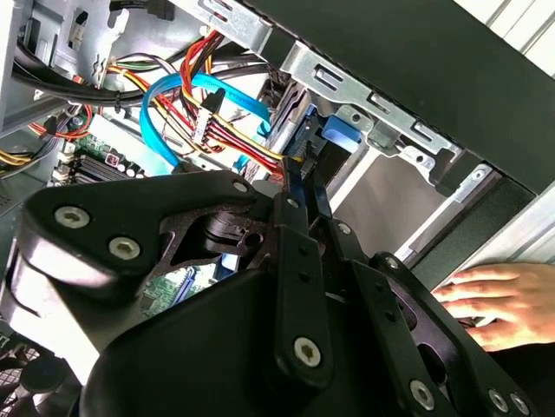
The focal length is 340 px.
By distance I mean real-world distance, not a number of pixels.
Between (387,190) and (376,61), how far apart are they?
14.8cm

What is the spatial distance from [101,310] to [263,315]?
3.3 cm

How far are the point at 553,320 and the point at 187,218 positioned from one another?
43.3cm

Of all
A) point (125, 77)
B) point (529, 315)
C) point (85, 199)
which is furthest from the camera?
point (529, 315)

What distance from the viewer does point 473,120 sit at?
0.438 ft

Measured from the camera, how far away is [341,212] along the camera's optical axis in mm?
323

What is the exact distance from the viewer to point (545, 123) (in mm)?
133

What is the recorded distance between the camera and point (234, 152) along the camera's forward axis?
0.32 m

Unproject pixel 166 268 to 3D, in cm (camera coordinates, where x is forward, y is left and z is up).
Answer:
(10.0, 3.2, -1.8)

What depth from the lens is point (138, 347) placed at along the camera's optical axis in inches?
2.30

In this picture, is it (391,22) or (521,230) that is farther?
(521,230)

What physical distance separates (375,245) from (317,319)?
0.18 m

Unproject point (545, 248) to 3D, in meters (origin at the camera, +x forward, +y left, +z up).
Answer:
(0.375, -0.297, -0.046)

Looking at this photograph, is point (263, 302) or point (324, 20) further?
point (324, 20)

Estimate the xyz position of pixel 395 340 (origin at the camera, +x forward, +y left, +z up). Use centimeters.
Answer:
(7.8, -2.7, -3.1)

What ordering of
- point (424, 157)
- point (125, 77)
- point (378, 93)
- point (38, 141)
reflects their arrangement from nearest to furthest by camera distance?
point (378, 93), point (424, 157), point (125, 77), point (38, 141)

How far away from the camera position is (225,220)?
4.21 inches

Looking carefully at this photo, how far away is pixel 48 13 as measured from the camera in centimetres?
26.2

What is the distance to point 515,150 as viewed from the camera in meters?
0.14

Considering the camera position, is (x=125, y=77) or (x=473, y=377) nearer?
(x=473, y=377)

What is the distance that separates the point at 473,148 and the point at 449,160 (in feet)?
0.04

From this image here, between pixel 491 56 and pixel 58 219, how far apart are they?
5.65 inches

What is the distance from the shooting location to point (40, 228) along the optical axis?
6.2 centimetres
